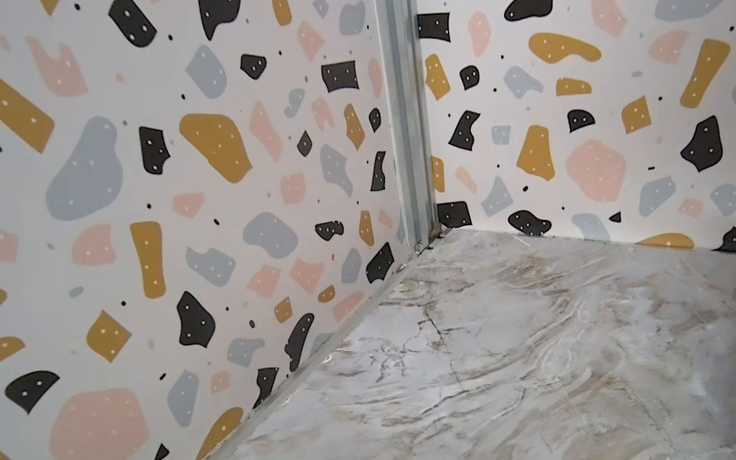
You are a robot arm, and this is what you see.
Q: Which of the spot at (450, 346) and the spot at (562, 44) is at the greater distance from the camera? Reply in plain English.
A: Of the spot at (450, 346) and the spot at (562, 44), the one farther from the camera is the spot at (562, 44).
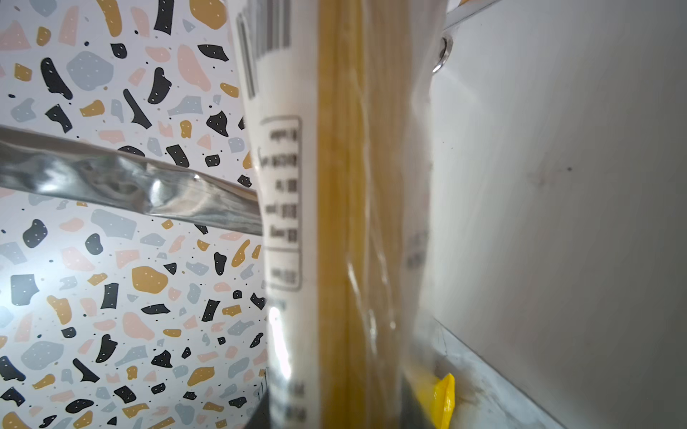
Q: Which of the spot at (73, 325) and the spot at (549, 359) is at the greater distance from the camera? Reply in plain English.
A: Of the spot at (73, 325) and the spot at (549, 359), the one farther from the camera is the spot at (73, 325).
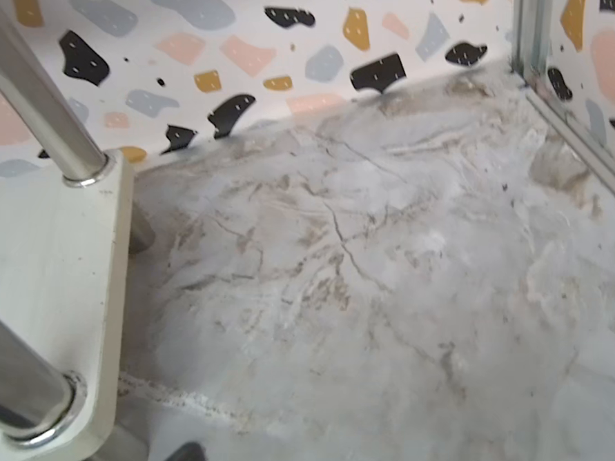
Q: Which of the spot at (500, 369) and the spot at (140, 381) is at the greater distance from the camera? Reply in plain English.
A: Of the spot at (500, 369) and the spot at (140, 381), the one farther from the camera is the spot at (140, 381).
